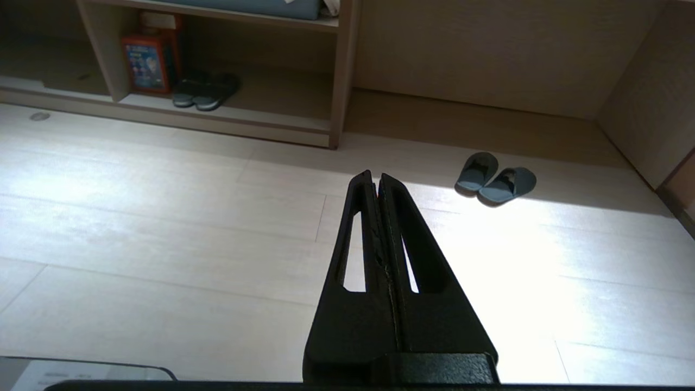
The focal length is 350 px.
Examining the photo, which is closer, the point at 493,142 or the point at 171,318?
the point at 171,318

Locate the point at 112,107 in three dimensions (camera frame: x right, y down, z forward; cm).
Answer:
(-86.5, -32.6, 127.7)

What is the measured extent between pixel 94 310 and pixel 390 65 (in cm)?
140.9

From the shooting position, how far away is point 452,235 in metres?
1.033

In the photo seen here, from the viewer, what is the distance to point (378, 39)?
153.6 cm

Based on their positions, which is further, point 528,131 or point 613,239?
point 528,131

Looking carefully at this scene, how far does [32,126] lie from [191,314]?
1.022 m

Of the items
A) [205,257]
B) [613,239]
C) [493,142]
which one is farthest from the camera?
[493,142]

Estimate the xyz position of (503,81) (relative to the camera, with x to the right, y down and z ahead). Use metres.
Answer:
(0.699, -0.521, 1.582)

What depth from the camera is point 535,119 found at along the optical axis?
162.1 cm

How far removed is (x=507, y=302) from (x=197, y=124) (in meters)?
1.171

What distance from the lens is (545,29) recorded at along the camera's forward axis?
1.426 metres

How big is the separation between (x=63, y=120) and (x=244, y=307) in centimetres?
107.6

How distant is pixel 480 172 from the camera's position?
48.61 inches

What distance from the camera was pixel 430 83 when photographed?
1.635m

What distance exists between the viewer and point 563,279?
948 millimetres

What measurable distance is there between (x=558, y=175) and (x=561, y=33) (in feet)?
1.988

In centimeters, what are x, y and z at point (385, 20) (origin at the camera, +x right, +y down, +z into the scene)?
(15.5, -74.2, 148.0)

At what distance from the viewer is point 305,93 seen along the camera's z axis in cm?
145.2

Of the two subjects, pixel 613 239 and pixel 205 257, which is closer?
pixel 205 257

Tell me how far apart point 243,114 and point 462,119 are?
93.4 cm

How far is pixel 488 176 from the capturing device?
1.239 metres

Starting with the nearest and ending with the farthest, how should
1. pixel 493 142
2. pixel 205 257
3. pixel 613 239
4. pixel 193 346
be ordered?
pixel 193 346 → pixel 205 257 → pixel 613 239 → pixel 493 142
